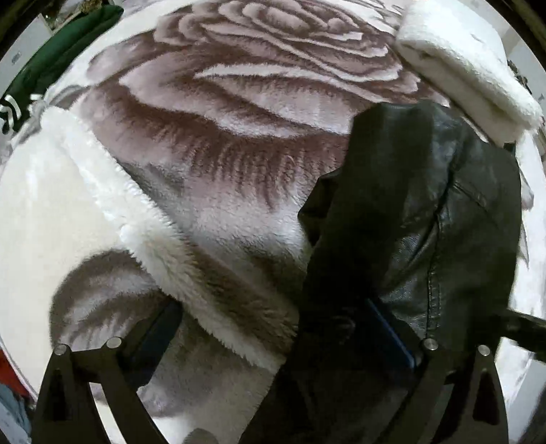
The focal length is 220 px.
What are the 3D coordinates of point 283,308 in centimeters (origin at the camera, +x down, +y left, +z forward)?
(4.9, -0.6, 11.8)

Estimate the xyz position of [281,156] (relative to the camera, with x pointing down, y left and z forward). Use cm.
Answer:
(-4.2, -0.6, 13.8)

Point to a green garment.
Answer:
(70, 39)

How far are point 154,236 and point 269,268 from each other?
0.066 m

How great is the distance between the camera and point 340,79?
0.162 meters

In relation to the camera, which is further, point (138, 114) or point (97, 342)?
point (138, 114)

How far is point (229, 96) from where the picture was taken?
0.476 ft

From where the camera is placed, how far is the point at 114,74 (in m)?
0.149

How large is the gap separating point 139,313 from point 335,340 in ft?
0.379

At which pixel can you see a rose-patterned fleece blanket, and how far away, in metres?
[253, 107], 0.145 metres

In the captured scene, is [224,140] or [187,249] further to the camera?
[224,140]

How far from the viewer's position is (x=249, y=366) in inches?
4.33

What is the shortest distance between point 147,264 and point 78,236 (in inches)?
2.99

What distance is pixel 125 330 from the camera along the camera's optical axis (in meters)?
0.106

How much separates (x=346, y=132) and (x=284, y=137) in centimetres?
4.8

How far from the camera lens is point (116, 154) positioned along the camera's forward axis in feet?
0.404

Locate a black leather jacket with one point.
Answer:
(430, 211)

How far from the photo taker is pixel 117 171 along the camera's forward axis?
0.109m

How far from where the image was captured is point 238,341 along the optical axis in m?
0.108
